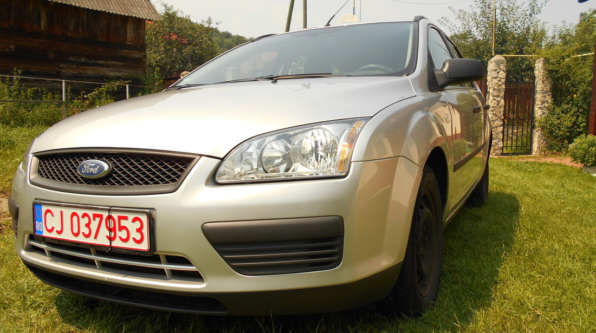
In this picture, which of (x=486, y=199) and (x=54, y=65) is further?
(x=54, y=65)

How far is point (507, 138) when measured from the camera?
10.1m

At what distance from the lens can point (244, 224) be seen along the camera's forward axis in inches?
59.0

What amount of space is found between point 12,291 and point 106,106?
1000 millimetres

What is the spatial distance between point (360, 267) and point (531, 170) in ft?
20.8

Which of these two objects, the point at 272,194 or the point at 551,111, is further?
the point at 551,111

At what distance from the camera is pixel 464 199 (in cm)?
315

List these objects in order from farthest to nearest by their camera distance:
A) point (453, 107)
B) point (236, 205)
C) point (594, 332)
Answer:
1. point (453, 107)
2. point (594, 332)
3. point (236, 205)

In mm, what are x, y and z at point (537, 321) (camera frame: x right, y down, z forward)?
(988, 641, 1955)

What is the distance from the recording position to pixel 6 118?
8.32 metres

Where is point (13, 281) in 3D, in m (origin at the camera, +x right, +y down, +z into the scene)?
(-1.43, 0.58, 2.38)

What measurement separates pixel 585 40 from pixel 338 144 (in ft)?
152

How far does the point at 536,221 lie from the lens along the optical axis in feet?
11.6

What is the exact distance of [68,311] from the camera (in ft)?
7.03

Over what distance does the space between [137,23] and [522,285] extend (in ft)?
53.0

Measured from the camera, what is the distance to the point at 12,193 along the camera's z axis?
2.00 m

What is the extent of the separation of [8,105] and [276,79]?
26.3ft

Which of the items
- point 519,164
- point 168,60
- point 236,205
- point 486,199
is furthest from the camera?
point 168,60

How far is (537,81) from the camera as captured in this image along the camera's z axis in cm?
990

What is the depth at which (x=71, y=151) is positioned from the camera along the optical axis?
1.80 m

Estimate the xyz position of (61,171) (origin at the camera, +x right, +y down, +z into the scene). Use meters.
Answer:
(-0.90, 0.02, 1.81)

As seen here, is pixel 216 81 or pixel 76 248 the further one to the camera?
pixel 216 81

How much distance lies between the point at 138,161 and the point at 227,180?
0.35m
